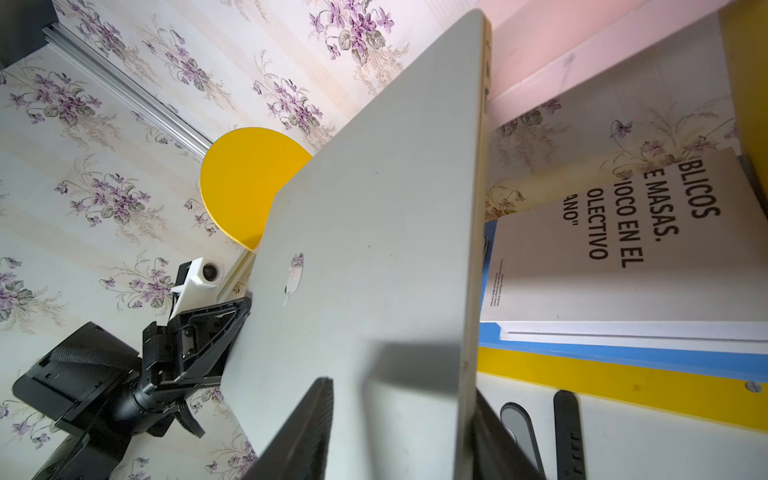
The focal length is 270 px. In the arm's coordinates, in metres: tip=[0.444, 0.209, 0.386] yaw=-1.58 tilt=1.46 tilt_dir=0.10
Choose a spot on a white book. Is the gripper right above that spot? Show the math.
White book: pixel (623, 249)
Where the gripper would land: (387, 392)
Error right in the image ~ 0.119 m
Error up in the image ~ 0.153 m
Image right, in the arm's axes = (cos(yaw), sin(yaw)) = (cos(-1.58), sin(-1.58)) = (-0.009, -1.000)
Image up, in the arm's axes = (-sin(yaw), cos(yaw)) = (1.000, -0.009)
Move = error right * image right + error up * image up = 0.119 * (-0.009, -1.000) + 0.153 * (1.000, -0.009) = (0.152, -0.120) m
Target = tip + move = (0.444, 0.209) + (0.152, -0.120) = (0.596, 0.089) m
Length of the move = sqrt(0.152**2 + (-0.120)**2) = 0.194 m
Lined up (within 0.02 m)? 0.194 >= 0.02, so no
